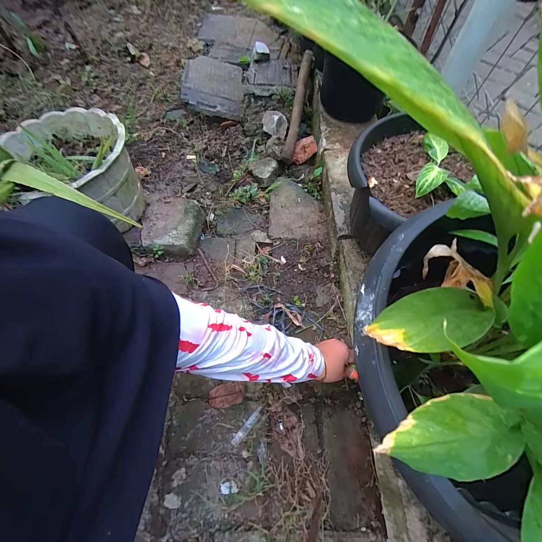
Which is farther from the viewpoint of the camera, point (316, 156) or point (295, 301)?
point (316, 156)

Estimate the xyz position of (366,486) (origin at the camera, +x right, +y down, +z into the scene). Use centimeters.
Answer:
(18.6, 41.9, 51.8)

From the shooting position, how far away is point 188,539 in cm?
48.3

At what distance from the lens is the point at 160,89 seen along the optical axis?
1.13 metres

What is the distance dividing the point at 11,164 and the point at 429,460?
74.1 centimetres

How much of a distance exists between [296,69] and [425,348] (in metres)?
1.27

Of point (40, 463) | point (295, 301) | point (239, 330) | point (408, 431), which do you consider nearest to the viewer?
point (408, 431)

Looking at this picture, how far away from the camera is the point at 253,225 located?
0.82 m

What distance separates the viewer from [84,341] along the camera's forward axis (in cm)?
19.6

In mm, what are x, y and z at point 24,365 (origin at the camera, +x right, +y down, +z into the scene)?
(-150, 58, 163)

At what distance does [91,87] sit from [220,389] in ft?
4.40

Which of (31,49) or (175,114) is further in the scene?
(31,49)

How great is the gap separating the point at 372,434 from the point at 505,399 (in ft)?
1.73

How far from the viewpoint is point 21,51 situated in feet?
4.05

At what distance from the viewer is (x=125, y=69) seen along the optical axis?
119.1 centimetres

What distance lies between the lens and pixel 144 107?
43.36 inches

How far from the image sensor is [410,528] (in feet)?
1.37

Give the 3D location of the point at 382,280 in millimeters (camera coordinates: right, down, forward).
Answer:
(121, 11, 290)

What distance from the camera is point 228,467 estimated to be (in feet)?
1.75

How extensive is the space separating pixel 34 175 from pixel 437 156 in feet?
2.43

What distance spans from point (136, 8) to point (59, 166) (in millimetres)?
1551

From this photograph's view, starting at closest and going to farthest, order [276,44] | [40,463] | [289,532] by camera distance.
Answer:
1. [40,463]
2. [289,532]
3. [276,44]

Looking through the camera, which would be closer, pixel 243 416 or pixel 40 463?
pixel 40 463
